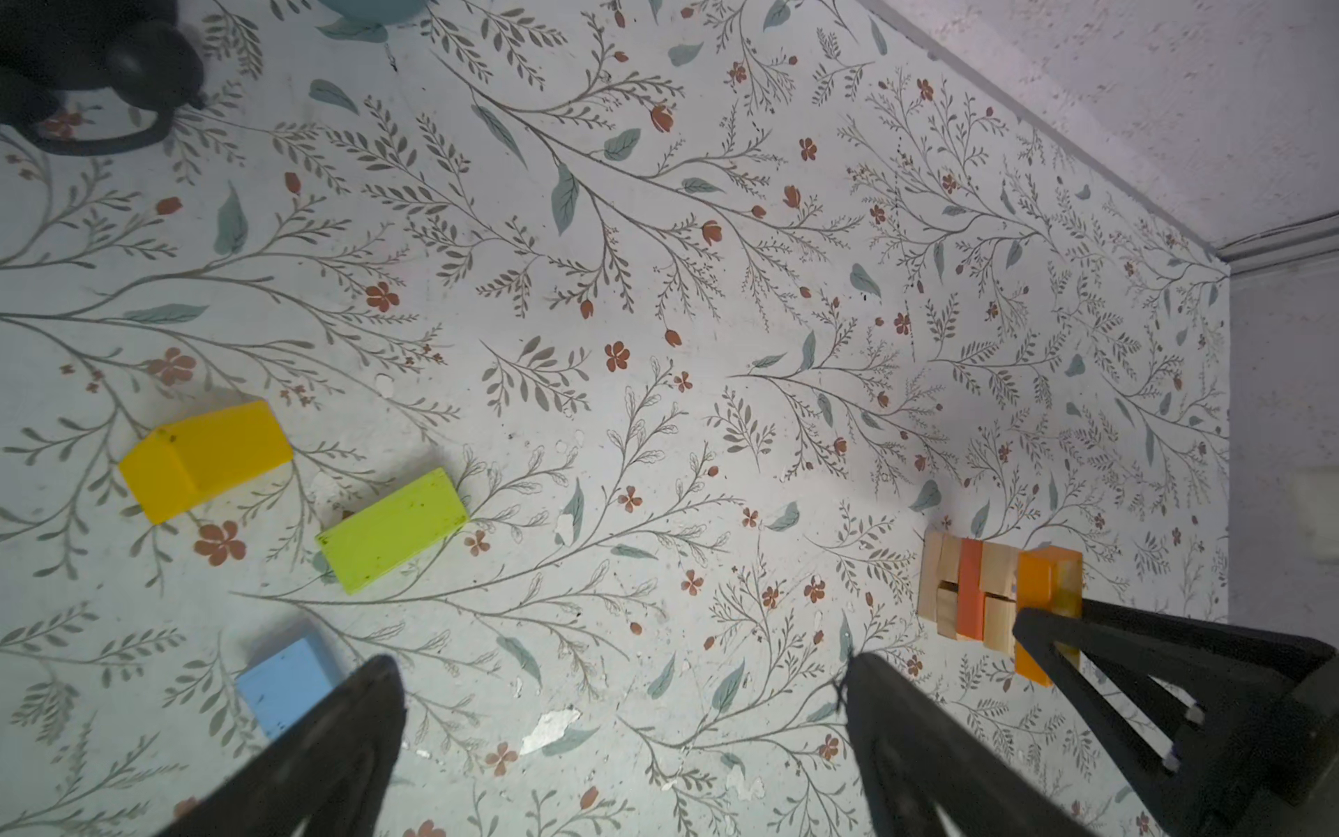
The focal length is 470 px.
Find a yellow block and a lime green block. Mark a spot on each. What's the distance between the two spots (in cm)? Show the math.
Yellow block: pixel (197, 457), depth ≈ 18.9 cm
Lime green block: pixel (411, 518), depth ≈ 22.4 cm
Offset across the image ≈ 7.6 cm
Depth offset = 22.4 − 18.9 = 3.5 cm
Straight-line distance = √(offset across the image² + depth offset²) = √(7.6² + 3.5²) = 8.4 cm
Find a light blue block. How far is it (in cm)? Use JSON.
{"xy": [286, 684], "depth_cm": 20.3}
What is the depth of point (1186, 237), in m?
0.53
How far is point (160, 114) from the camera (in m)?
0.21
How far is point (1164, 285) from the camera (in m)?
0.50
